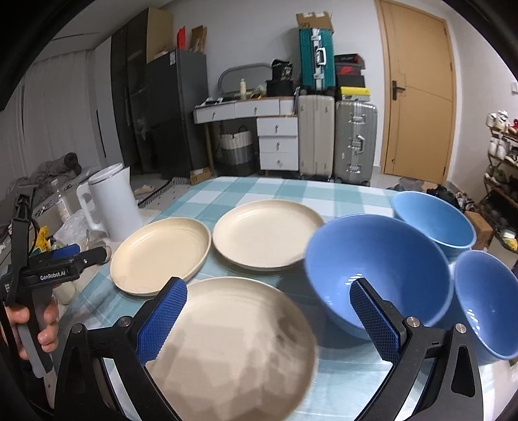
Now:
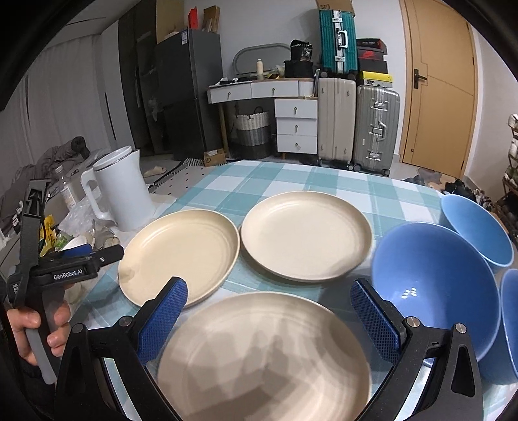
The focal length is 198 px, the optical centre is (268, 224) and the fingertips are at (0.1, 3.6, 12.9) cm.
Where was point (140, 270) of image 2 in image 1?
[129, 269]
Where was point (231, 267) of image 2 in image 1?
[202, 260]
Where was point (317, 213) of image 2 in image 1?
[281, 218]
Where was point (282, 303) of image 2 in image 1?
[241, 286]
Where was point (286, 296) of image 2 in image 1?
[244, 280]
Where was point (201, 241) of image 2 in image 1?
[180, 243]
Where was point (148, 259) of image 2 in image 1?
[135, 262]
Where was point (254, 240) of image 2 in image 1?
[224, 241]
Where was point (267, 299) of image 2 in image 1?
[227, 283]
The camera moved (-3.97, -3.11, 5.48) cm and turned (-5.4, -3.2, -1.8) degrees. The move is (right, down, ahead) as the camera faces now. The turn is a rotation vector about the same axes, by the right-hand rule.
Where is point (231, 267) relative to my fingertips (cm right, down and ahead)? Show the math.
Match in image 1: (202, 260)
Lens distortion: small
With the camera's turn undone = (202, 260) rotated by (5.4, 3.2, 1.8) degrees = (214, 239)
Shift in y = 239 - 267 = -28 px
Pixels from centre = 239 - 224 = 15 px
Depth = (focal length × move down - pixels from centre × move ahead) / shift = (198 × (-3.11) - 15 × 5.48) / (-28) = (-615.78 - 82.2) / (-28) = -697.98 / (-28) = 24.9 cm
Right of the camera ≈ -4.8 cm
Down from the camera ≈ 5.5 cm
Offset = (right, down, depth) - fingertips = (-4.8, 5.5, 24.9) - (0.1, 3.6, 12.9) = (-4.9, 1.9, 12.0) cm
Would the fingertips close on that exact spot? no
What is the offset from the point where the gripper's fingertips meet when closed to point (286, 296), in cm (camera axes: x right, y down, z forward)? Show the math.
Match in image 1: (244, 280)
Lens distortion: small
With the camera's turn undone = (244, 280) rotated by (5.4, 3.2, 1.8) degrees = (254, 259)
Shift in y = 259 - 296 = -37 px
Pixels from centre = 259 - 224 = 35 px
Depth = (focal length × move down - pixels from centre × move ahead) / shift = (198 × (-3.11) - 35 × 5.48) / (-37) = (-615.78 - 191.8) / (-37) = -807.58 / (-37) = 21.8 cm
Right of the camera ≈ 2.1 cm
Down from the camera ≈ 8.3 cm
Offset = (right, down, depth) - fingertips = (2.1, 8.3, 21.8) - (0.1, 3.6, 12.9) = (2.0, 4.7, 8.9) cm
Would the fingertips close on that exact spot? no
